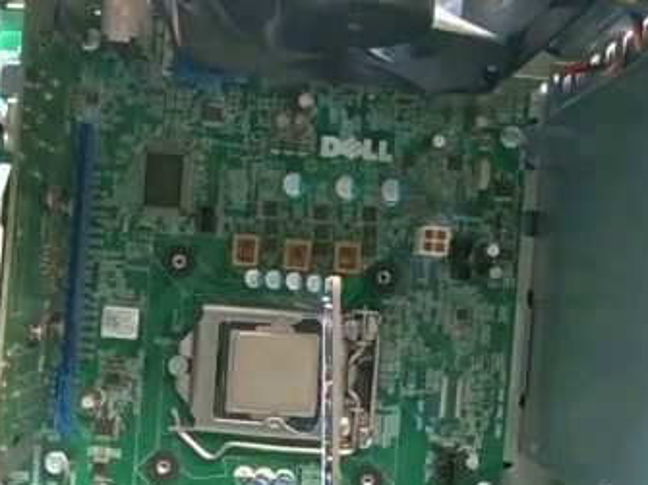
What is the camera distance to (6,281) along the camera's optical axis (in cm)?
20.3

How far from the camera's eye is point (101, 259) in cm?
27.7

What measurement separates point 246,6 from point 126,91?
3.63 inches

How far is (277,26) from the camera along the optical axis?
0.209 metres

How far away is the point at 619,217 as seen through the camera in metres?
0.230

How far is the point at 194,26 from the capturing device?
0.206 m

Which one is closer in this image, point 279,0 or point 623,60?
point 279,0

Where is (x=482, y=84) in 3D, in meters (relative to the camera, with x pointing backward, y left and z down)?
(-0.225, -0.045, -0.045)

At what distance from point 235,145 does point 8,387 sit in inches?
4.73

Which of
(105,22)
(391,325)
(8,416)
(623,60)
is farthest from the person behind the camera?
(391,325)

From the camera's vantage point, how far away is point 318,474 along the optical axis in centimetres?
27.8

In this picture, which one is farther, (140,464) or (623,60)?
(140,464)

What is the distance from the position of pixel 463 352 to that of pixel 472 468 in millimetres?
43

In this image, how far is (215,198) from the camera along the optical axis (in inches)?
11.06

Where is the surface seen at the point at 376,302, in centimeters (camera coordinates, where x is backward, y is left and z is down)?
(-28.3, -1.9, 2.2)

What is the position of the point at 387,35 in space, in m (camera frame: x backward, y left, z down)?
(-0.195, -0.016, -0.051)

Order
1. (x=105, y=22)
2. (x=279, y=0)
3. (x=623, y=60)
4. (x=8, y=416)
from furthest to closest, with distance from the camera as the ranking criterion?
(x=105, y=22) > (x=623, y=60) > (x=8, y=416) > (x=279, y=0)

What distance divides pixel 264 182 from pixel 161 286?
0.054m

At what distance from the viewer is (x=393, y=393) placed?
28.2 cm

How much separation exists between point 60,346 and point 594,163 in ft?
0.613

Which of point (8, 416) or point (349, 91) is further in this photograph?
point (349, 91)

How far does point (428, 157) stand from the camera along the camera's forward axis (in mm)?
289

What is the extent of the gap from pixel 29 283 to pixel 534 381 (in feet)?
0.594
